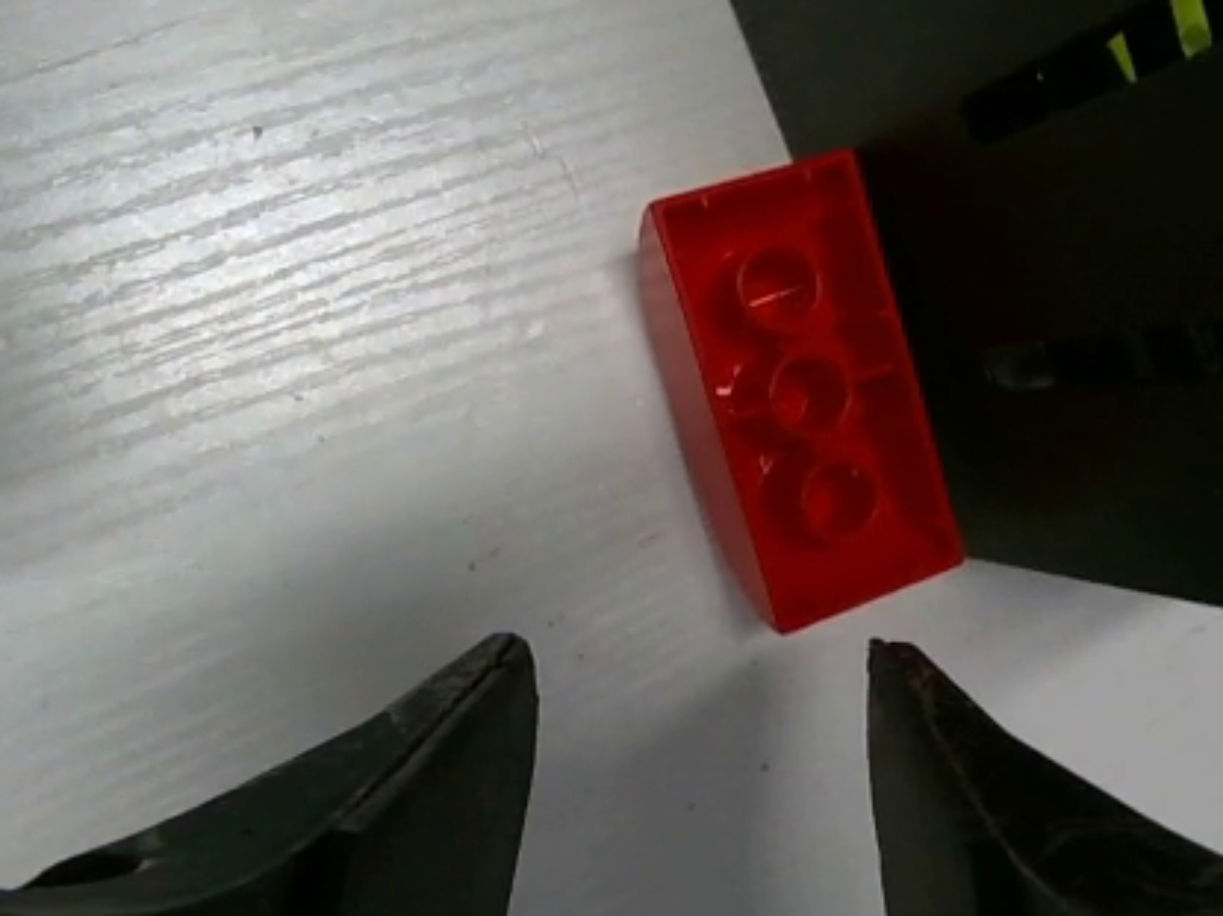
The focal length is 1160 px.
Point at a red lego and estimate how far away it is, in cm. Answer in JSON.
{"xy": [776, 331], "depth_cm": 16.3}
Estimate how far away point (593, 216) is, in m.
0.18
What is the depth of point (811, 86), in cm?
16.8
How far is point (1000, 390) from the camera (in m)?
0.16
